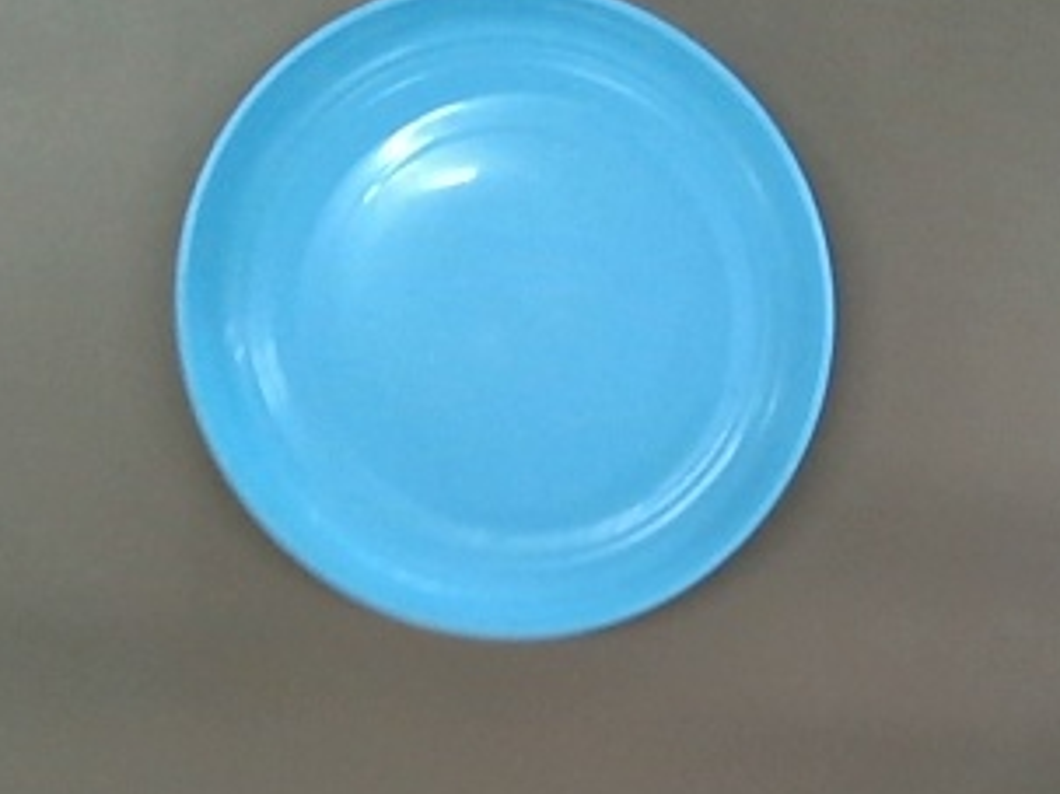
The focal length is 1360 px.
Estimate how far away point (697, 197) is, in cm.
42.2
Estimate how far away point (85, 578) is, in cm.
44.9
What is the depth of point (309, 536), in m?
0.433
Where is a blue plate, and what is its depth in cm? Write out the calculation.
Pixel: (505, 309)
Endpoints: (176, 307), (837, 307)
Size in the image = 837 - 176 = 661 px
Real size ≈ 20.3 cm
Depth = focal length * real size / size in the image = 1360 * 20.3 / 661 = 41.8 cm
